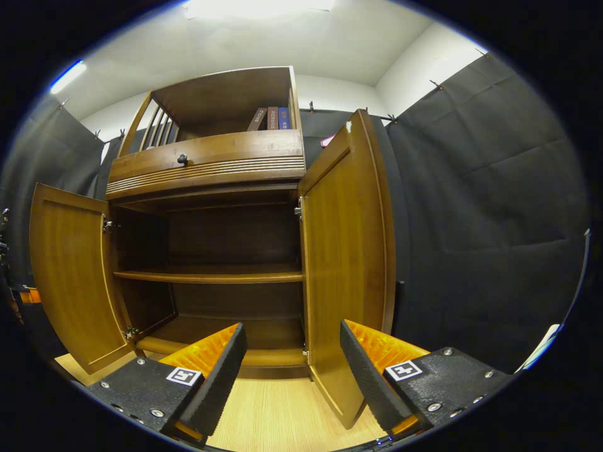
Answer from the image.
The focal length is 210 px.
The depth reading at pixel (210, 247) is 77.0 centimetres.
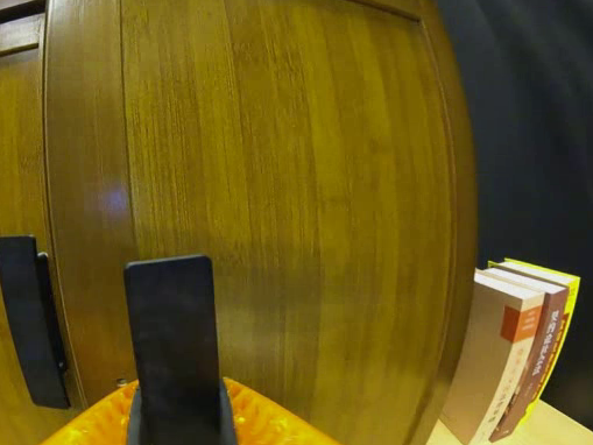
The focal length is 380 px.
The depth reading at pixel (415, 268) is 25.7 centimetres.
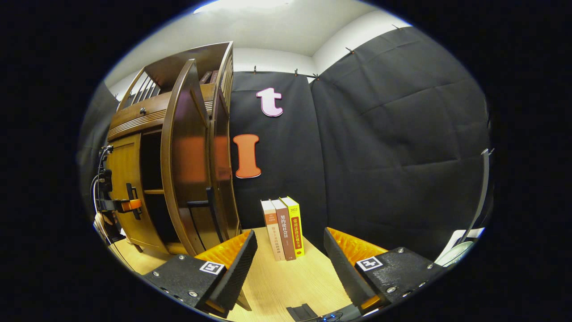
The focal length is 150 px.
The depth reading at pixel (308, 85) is 116.2 centimetres.
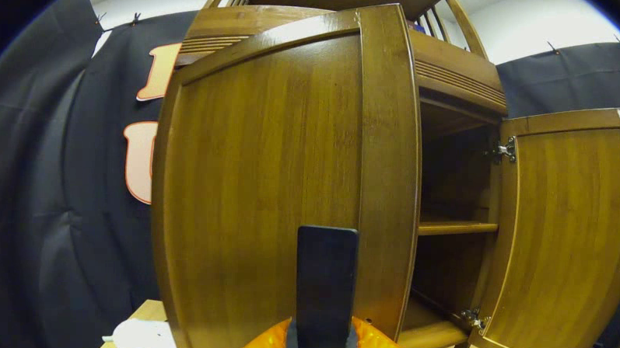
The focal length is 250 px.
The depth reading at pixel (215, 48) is 28.5 centimetres.
